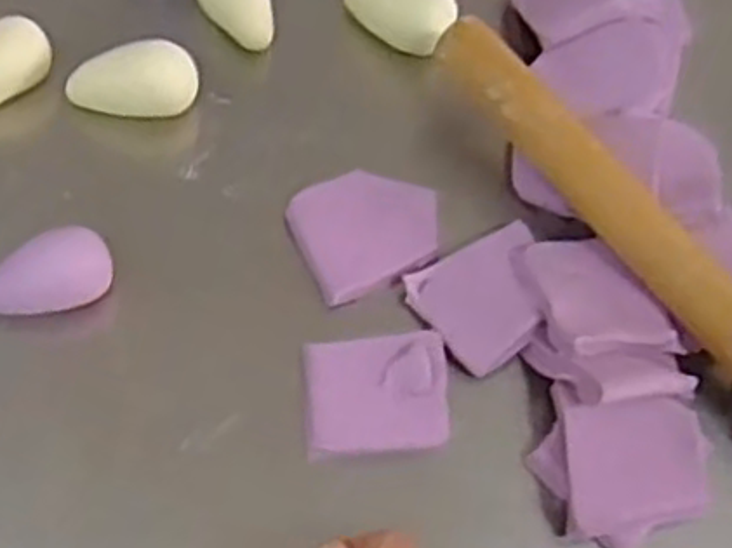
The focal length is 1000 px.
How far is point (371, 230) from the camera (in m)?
0.526
